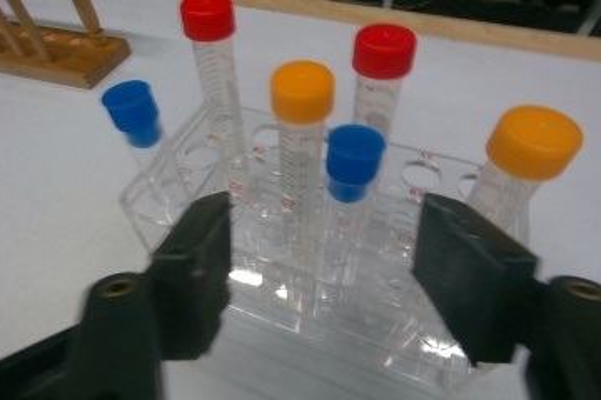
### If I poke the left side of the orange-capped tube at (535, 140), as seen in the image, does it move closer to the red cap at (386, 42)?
No

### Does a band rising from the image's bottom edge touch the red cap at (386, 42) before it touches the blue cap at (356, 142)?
No

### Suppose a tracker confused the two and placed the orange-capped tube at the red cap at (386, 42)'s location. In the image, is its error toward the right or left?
Left

